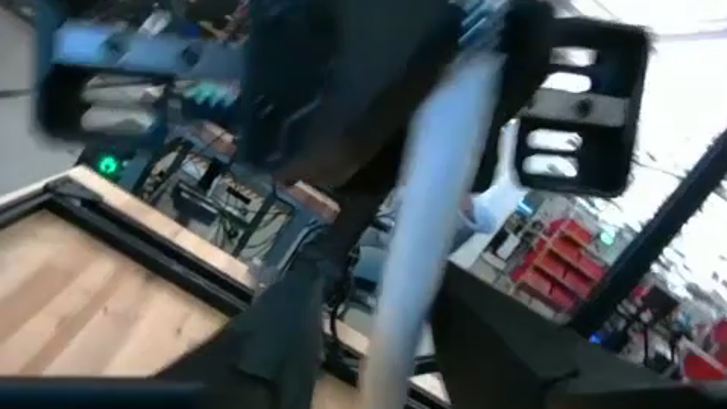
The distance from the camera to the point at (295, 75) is 12.3 cm.
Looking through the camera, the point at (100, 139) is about 14.0 cm away.
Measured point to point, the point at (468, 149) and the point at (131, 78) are 10.6 cm apart.
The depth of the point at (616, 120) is 16.3 cm.
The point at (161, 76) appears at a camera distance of 13.6 cm.
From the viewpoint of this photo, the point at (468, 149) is 7.8 cm away.
